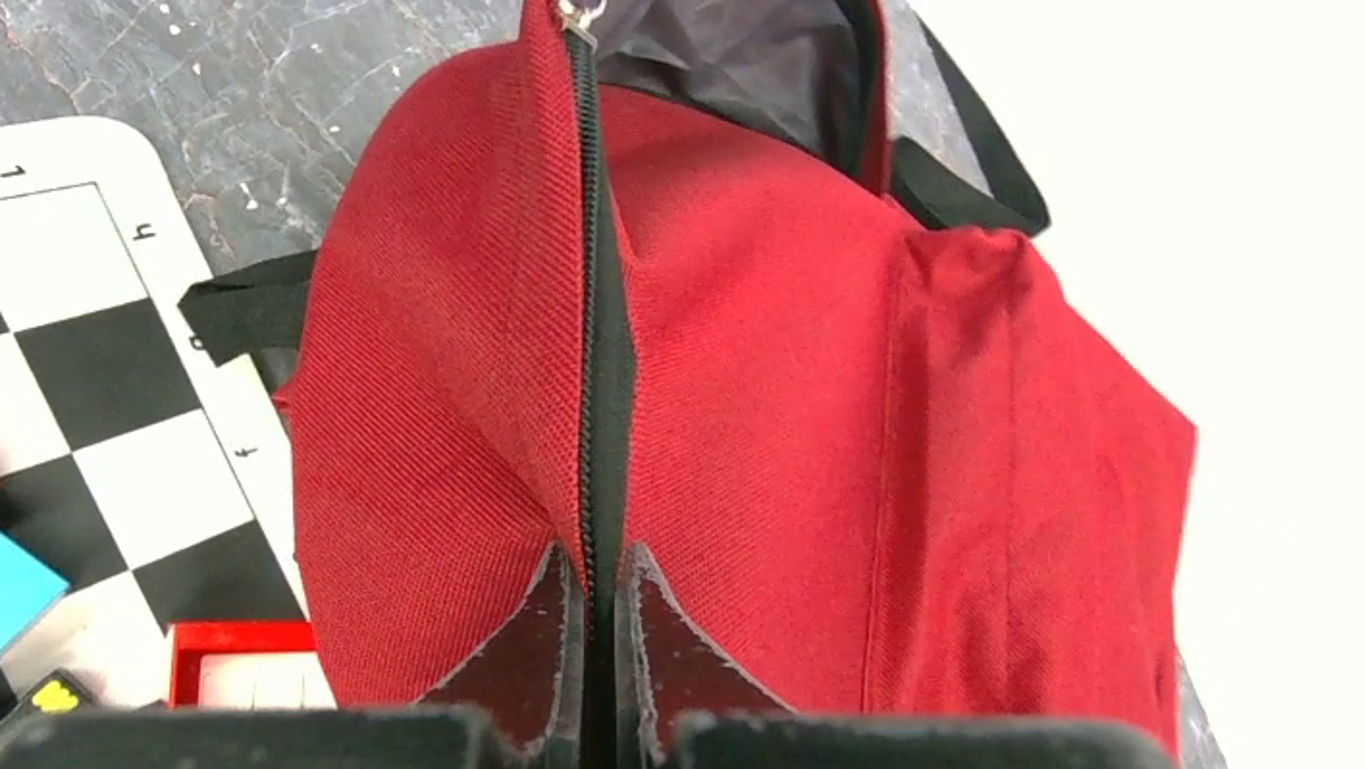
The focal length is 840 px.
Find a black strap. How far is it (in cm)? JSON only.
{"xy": [914, 176], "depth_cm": 44.4}
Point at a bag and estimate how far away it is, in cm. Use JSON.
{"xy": [692, 336], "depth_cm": 20.7}
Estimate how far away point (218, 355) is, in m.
0.254
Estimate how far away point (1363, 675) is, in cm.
49.4
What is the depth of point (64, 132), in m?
0.246
